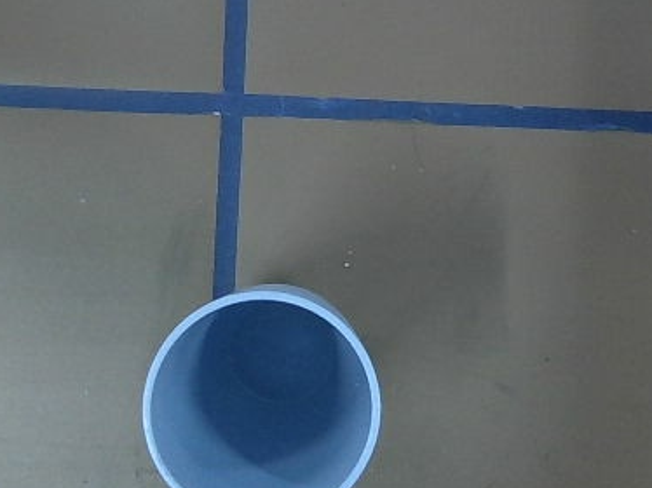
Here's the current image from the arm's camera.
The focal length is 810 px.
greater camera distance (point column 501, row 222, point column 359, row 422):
point column 501, row 222
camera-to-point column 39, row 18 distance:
14.4 inches
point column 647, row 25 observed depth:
14.2 inches
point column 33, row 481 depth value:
14.9 inches
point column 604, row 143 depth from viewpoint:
14.4 inches
